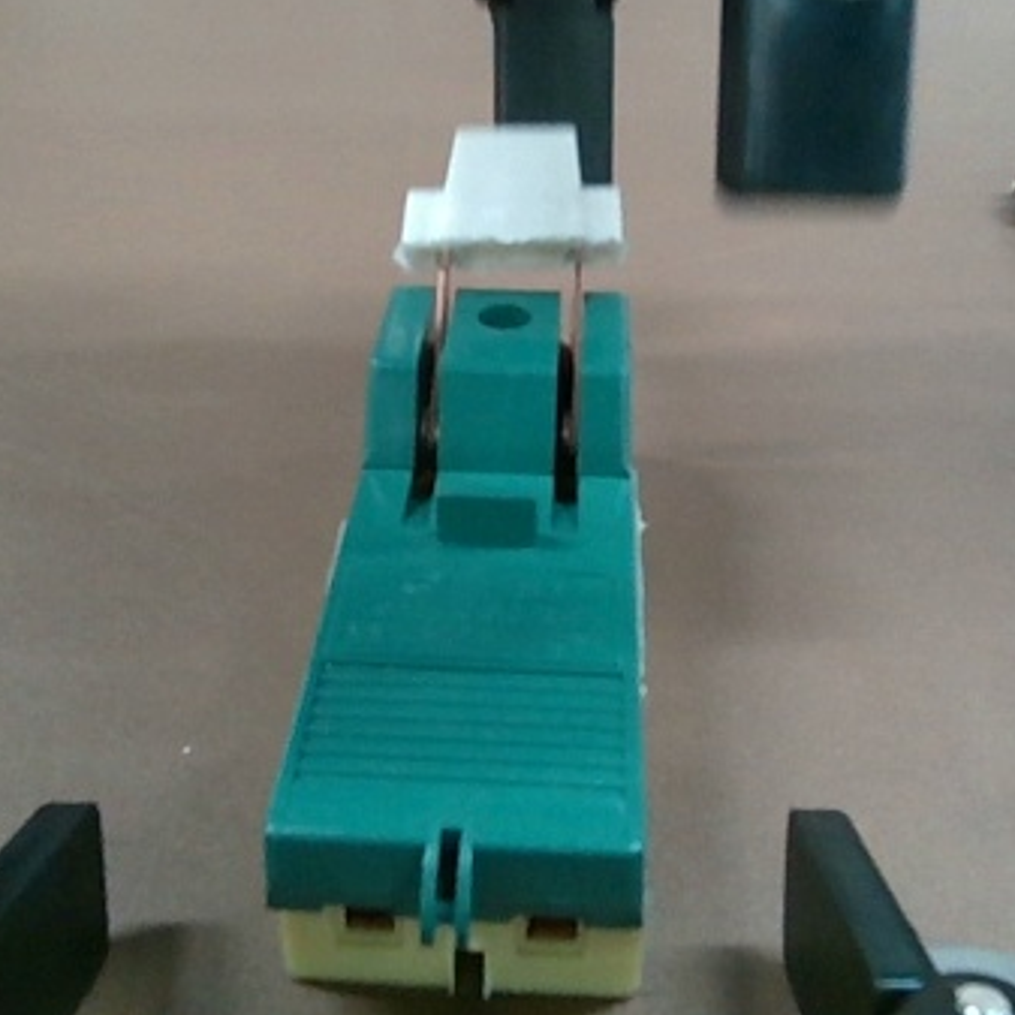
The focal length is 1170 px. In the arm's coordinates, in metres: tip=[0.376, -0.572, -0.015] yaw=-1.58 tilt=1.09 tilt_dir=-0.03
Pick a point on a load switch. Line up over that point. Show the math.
Load switch: pixel (465, 664)
Spot straight below the gripper: (445, 876)
Gap right in the image: about 0.003 m
Gap up in the image: about 0.002 m
Image right, in the arm's axes = (cos(yaw), sin(yaw)) = (cos(-1.58), sin(-1.58)) = (-0.009, -1.000)
Image up, in the arm's axes = (-sin(yaw), cos(yaw)) = (1.000, -0.009)
Move = gap right * image right + gap up * image up = 0.003 * (-0.009, -1.000) + 0.002 * (1.000, -0.009) = (0.002, -0.003) m
Target = tip + move = (0.376, -0.572) + (0.002, -0.003) = (0.378, -0.575) m
Length of the move = sqrt(0.002^2 + (-0.003)^2) = 0.004 m
Lined up before the move (within 0.02 m)? 0.004 < 0.02, so yes
